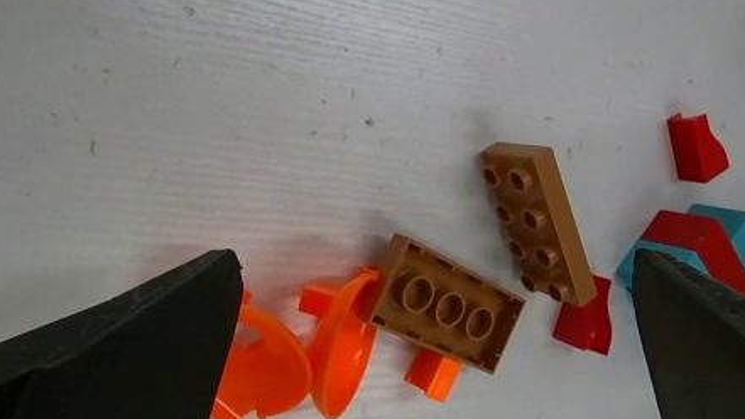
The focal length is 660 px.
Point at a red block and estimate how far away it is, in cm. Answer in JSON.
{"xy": [698, 149], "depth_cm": 30.3}
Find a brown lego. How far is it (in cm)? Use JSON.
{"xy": [522, 174], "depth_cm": 23.3}
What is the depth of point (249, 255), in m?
0.209
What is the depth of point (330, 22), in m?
0.215
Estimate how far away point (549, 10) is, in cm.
26.5
